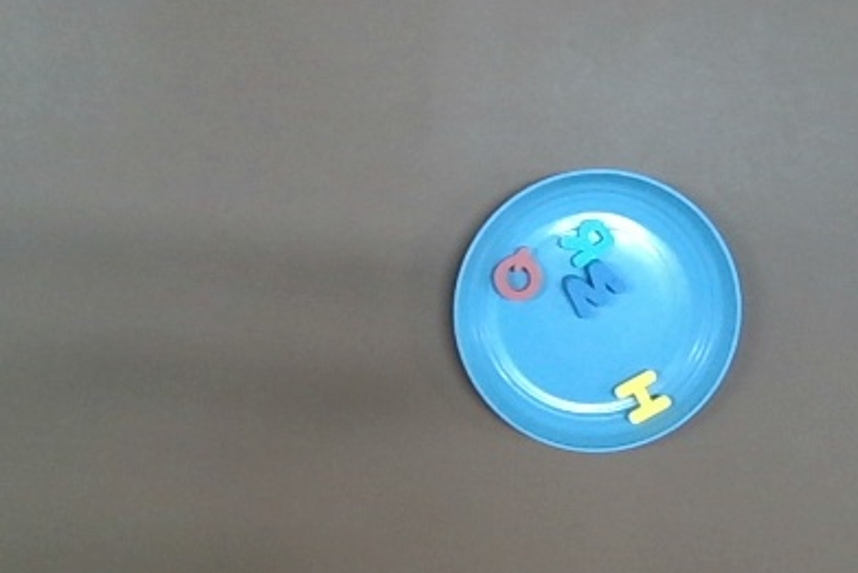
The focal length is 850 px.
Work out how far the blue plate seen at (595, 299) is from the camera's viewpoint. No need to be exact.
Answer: 60 cm
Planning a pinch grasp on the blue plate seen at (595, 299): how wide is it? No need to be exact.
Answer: 20 cm
